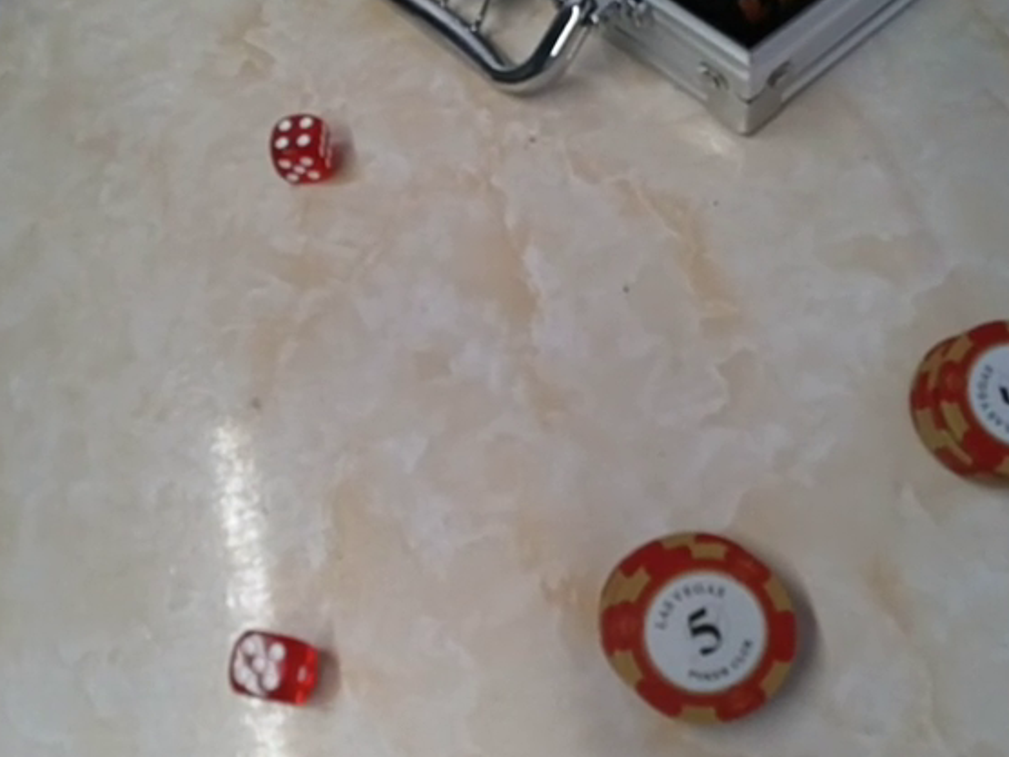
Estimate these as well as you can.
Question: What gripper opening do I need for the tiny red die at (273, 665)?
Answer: My estimate is 2.0 cm.

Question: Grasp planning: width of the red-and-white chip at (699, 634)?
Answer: Best guess: 4.4 cm.

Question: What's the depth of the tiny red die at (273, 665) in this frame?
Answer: Roughly 20.6 cm from the viewpoint.

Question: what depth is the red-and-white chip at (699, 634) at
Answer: I'd say 19.4 cm.

